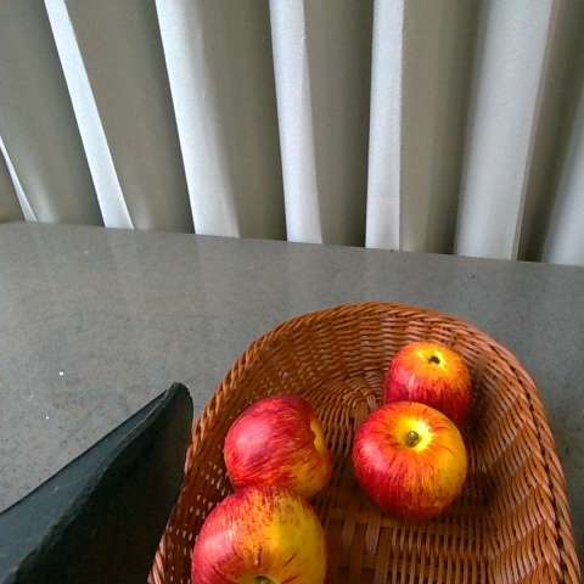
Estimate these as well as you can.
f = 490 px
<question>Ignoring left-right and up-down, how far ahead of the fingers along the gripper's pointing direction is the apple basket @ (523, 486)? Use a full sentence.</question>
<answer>The approach depth from the fingertips to the apple basket @ (523, 486) is about 12.9 cm.</answer>
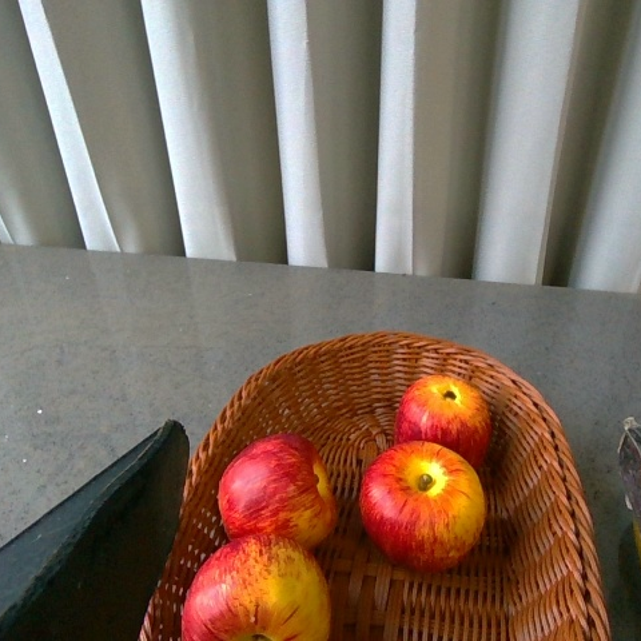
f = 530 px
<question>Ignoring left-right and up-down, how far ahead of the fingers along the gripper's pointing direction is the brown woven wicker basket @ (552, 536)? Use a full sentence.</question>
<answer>The approach depth from the fingertips to the brown woven wicker basket @ (552, 536) is about 12.4 cm.</answer>
